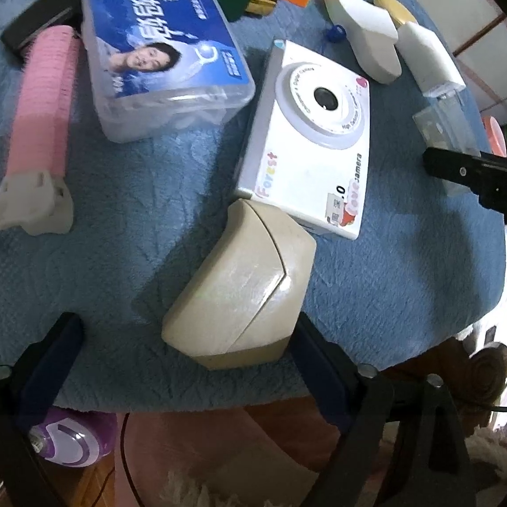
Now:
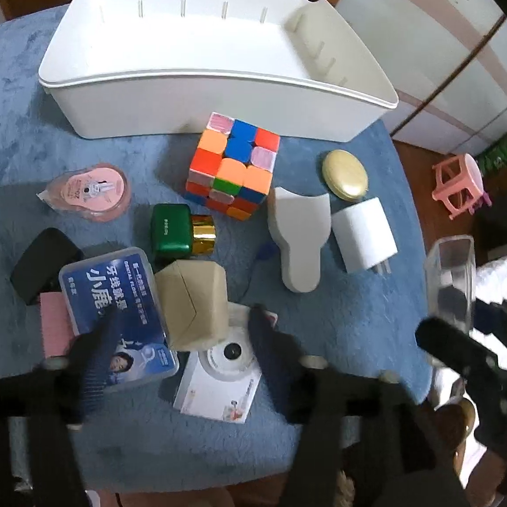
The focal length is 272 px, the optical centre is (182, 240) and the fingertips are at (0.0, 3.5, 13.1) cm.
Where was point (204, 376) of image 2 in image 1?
[289, 130]
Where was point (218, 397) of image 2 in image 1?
[315, 174]
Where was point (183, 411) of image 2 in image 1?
[258, 194]
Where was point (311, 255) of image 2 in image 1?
[387, 45]
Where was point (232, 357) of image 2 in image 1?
[327, 107]
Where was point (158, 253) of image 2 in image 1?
out of view
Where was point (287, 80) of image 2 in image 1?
out of view
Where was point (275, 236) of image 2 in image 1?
[341, 21]
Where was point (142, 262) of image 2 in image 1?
out of view
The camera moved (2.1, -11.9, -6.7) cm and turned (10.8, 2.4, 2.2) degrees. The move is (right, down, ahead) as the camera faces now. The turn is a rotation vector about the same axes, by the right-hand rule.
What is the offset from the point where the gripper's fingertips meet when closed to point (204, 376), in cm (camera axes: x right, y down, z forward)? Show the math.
Match in image 1: (289, 130)
Lens distortion: too large to triangulate
Estimated depth ≈ 16.8 cm
Right of the camera ≈ 1.5 cm
Down from the camera ≈ 9.3 cm
Offset = (right, down, depth) - fingertips = (1.5, 9.3, 16.8) - (0.0, 3.5, 13.1) = (1.5, 5.8, 3.7) cm
Between the fingers? no
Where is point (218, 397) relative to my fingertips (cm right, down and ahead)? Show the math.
Match in image 1: (315, 174)
Lens distortion: too large to triangulate
Estimated depth ≈ 16.5 cm
Right of the camera ≈ 2.5 cm
Down from the camera ≈ 10.9 cm
Offset = (right, down, depth) - fingertips = (2.5, 10.9, 16.5) - (0.0, 3.5, 13.1) = (2.5, 7.4, 3.4) cm
Between the fingers? no
